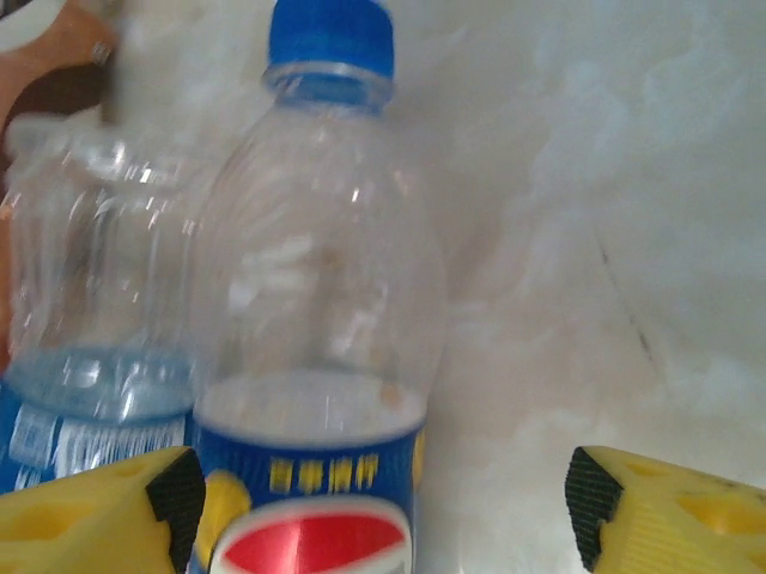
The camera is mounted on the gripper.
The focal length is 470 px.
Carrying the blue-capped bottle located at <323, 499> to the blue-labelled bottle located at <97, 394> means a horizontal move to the left in the frame.
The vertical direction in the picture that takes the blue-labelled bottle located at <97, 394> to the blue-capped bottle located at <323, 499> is down.
